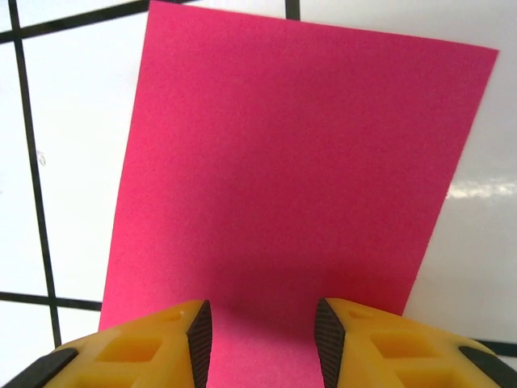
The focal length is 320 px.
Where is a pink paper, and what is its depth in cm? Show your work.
Pixel: (295, 147)
Edge pixels: (122, 179), (430, 231)
Size in the image = √((430 - 122)² + (231 - 179)²) = 312 px
True size ≈ 9.5 cm
Depth = focal length × true size / size in the image = 320 × 9.5 / 312 = 9.7 cm
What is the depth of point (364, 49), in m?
0.081
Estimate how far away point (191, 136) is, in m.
0.098
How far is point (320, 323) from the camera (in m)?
0.092
